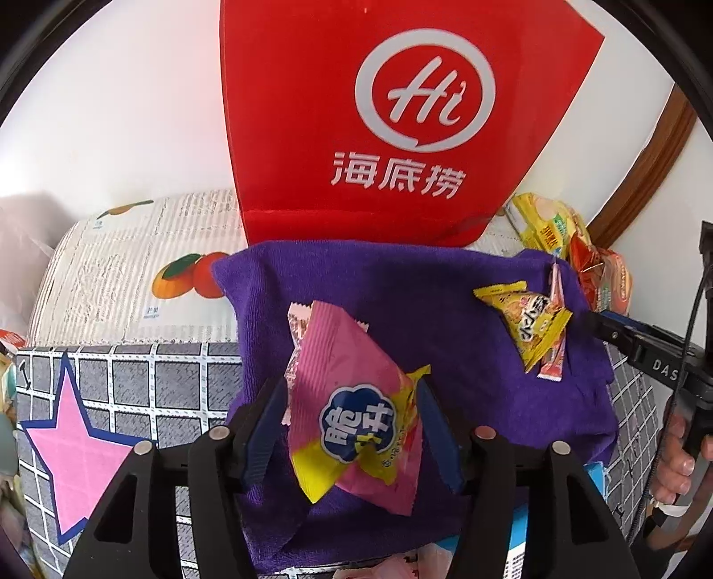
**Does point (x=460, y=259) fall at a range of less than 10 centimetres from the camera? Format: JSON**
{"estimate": false}

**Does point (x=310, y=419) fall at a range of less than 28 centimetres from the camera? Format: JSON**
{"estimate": true}

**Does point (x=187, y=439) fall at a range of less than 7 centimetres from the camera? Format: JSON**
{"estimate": false}

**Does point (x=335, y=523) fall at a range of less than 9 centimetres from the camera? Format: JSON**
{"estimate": false}

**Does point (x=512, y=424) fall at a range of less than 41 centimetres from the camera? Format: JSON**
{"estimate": true}

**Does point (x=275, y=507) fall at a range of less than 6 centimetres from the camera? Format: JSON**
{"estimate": false}

